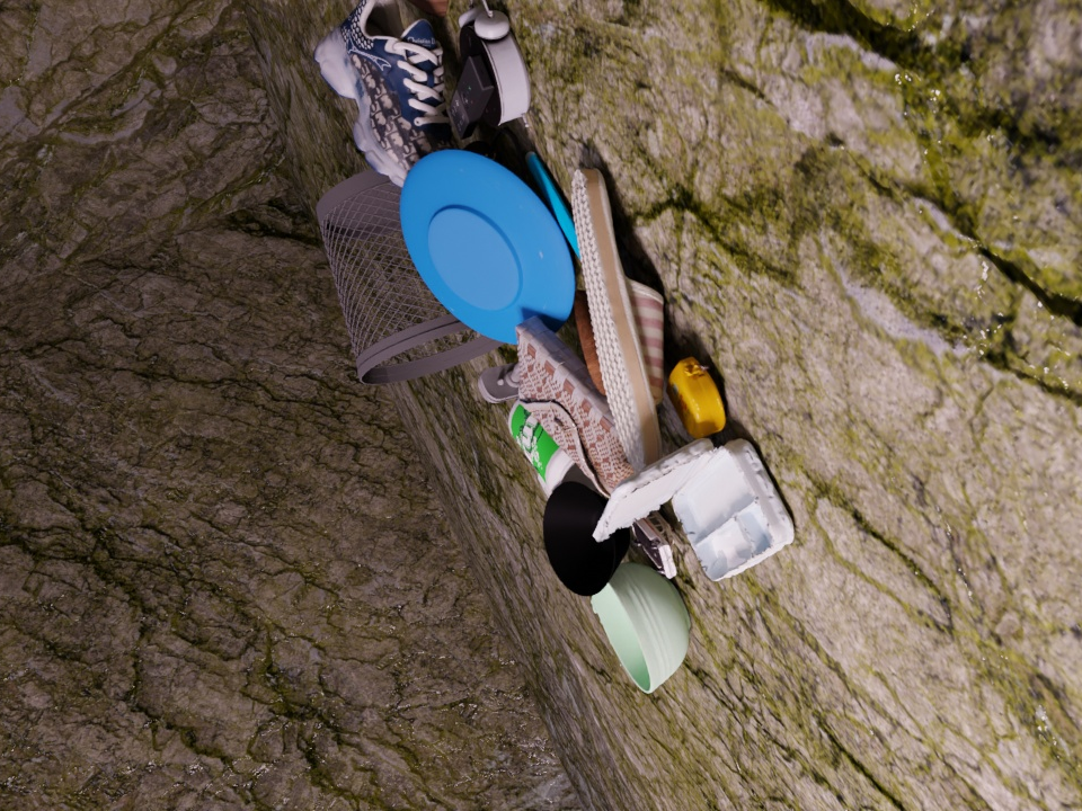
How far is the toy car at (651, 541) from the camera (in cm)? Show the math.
Endpoints: (642, 518), (673, 578)
Actual span ≈ 7.0 cm
Apparent span = √((673 - 642)² + (578 - 518)²) = 68 px
Focal length ≈ 1030 px
Distance from the camera = focal length × actual span / apparent span = 1030 × 7.0 / 68 = 106.0 cm
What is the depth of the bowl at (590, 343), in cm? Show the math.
Endpoints: (578, 290), (598, 391)
Actual span ≈ 9.7 cm
Apparent span = √((598 - 578)² + (391 - 290)²) = 103 px
Distance from the camera = focal length × actual span / apparent span = 1030 × 9.7 / 103 = 97.0 cm
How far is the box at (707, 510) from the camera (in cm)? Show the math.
Endpoints: (595, 539), (756, 453)
Actual span ≈ 15.5 cm
Apparent span = √((756 - 595)² + (539 - 453)²) = 183 px
Distance from the camera = focal length × actual span / apparent span = 1030 × 15.5 / 183 = 87.2 cm
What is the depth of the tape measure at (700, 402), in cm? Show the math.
Endpoints: (678, 362), (714, 434)
Actual span ≈ 6.5 cm
Apparent span = √((714 - 678)² + (434 - 362)²) = 80 px
Distance from the camera = focal length × actual span / apparent span = 1030 × 6.5 / 80 = 83.7 cm
